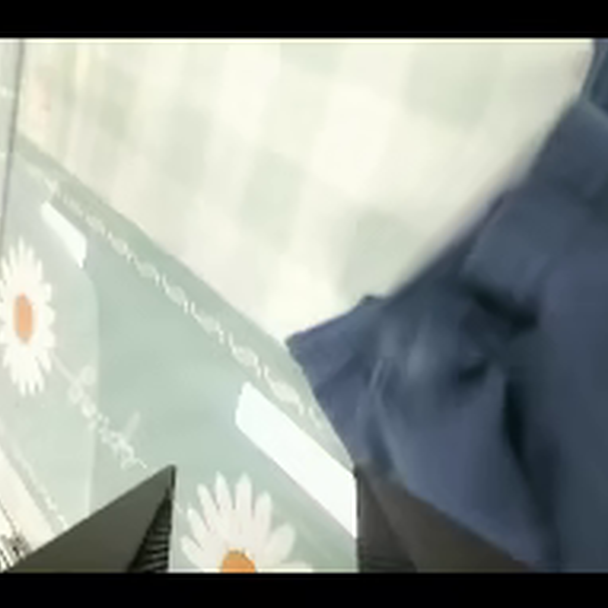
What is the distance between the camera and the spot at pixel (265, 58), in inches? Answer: The spot at pixel (265, 58) sits about 13.8 in away.
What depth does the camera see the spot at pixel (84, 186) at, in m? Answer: Somewhere near 0.499 m.
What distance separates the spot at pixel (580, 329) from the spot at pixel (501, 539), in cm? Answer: About 7.8 cm apart.
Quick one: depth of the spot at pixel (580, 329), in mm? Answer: Looks like 240 mm.
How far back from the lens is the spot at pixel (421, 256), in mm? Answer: The spot at pixel (421, 256) sits about 291 mm away.
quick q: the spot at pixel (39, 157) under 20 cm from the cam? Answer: No.
